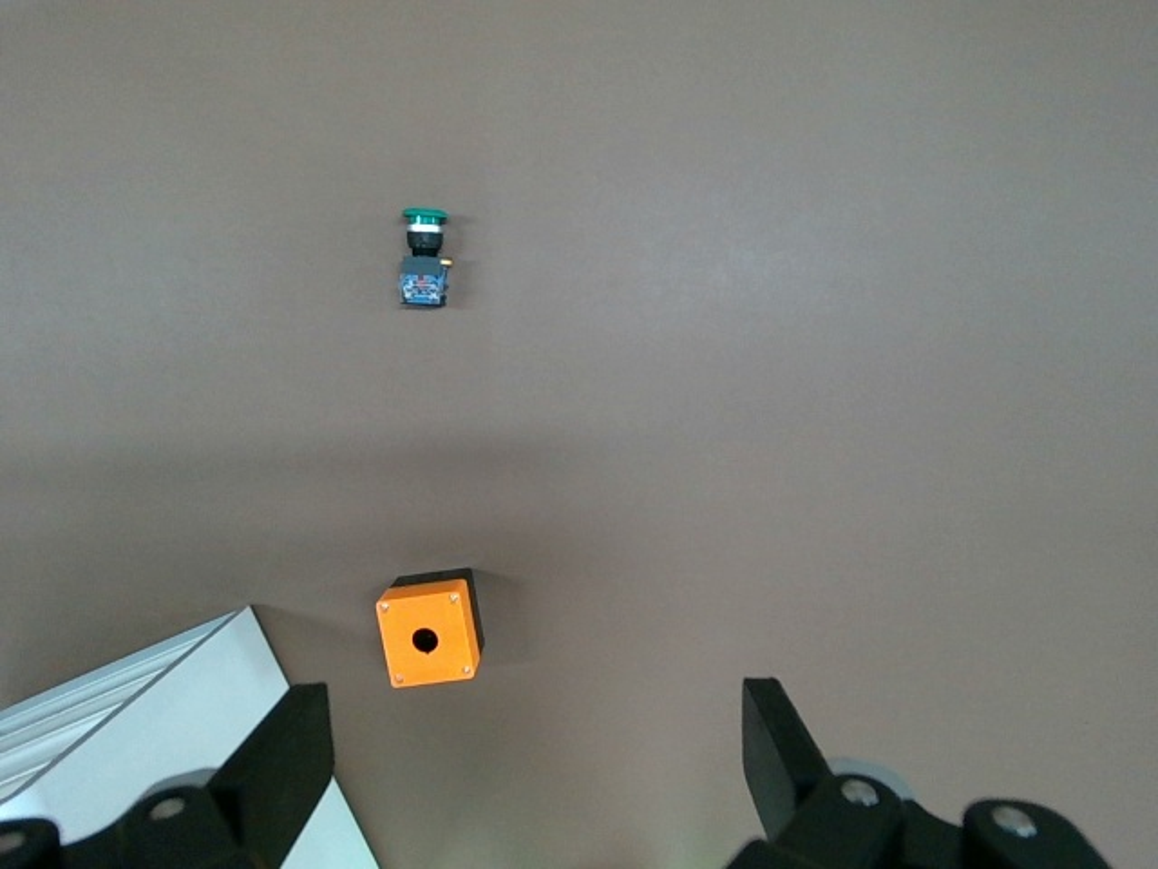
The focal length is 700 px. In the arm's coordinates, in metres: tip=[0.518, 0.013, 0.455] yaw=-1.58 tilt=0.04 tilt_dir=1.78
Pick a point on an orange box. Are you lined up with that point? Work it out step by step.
Orange box: at (427, 614)
Spot straight below the gripper: (588, 439)
Gap right in the picture ≈ -0.135 m
Gap up in the picture ≈ -0.137 m
Picture right, in the arm's axes = (cos(yaw), sin(yaw)) = (cos(-1.58), sin(-1.58)) = (-0.009, -1.000)
Picture up, in the arm's axes = (-sin(yaw), cos(yaw)) = (1.000, -0.009)
Move = gap right * picture right + gap up * picture up = -0.135 * (-0.009, -1.000) + (-0.137) * (1.000, -0.009) = (-0.136, 0.136) m
Target = tip + move = (0.518, 0.013) + (-0.136, 0.136) = (0.382, 0.149) m
Length of the move = sqrt((-0.136)^2 + 0.136^2) = 0.192 m
Lined up (within 0.02 m)? 0.192 >= 0.02, so no
